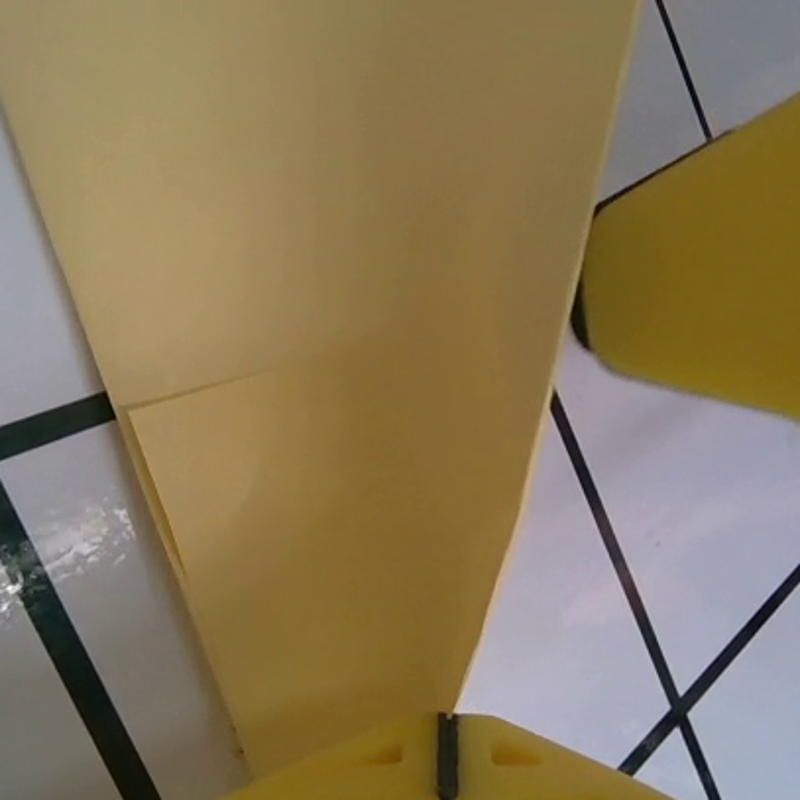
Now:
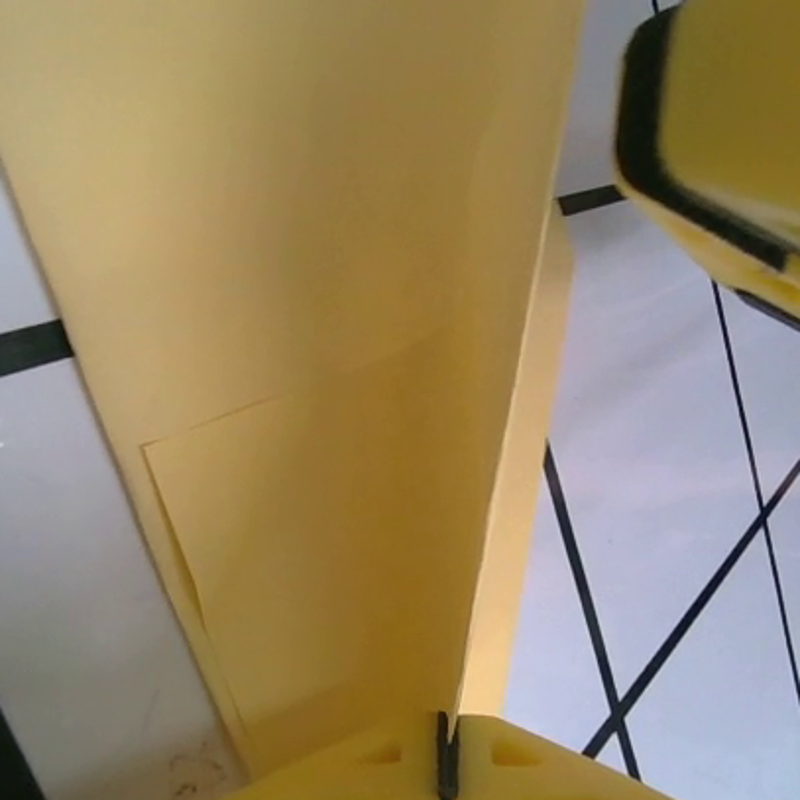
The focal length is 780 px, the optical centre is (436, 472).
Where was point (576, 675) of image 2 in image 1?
[630, 668]
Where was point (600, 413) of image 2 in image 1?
[639, 426]
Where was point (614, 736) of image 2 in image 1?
[676, 730]
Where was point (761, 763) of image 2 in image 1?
out of view
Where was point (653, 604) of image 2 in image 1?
[716, 604]
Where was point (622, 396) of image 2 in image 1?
[663, 409]
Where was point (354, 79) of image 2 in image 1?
[371, 167]
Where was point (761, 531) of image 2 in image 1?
out of view
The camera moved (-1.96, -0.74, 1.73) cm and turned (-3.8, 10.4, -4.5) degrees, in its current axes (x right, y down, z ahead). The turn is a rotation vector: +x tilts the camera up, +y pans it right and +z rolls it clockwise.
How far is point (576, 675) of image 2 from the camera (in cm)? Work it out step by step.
Same point in image 1: (630, 668)
Lens distortion: small
Without the rotation = (630, 668) rotated by (3.8, -10.4, 4.5) degrees = (470, 618)
Parallax in x = 470 - 576 = -106 px
Pixels from centre = 470 - 436 = 34 px
Depth = (focal length * move right - pixels from centre * move ahead) / parallax = (780 * (-1.96) - 34 * 1.73) / (-106) = (-1528.8 - 58.82) / (-106) = -1587.62 / (-106) = 15.0 cm
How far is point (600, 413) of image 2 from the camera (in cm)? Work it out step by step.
Same point in image 1: (639, 426)
Lens distortion: small
Without the rotation = (639, 426) rotated by (3.8, -10.4, 4.5) degrees = (499, 386)
Parallax in x = 499 - 600 = -101 px
Pixels from centre = 499 - 436 = 63 px
Depth = (focal length * move right - pixels from centre * move ahead) / parallax = (780 * (-1.96) - 63 * 1.73) / (-101) = (-1528.8 - 108.99) / (-101) = -1637.79 / (-101) = 16.2 cm
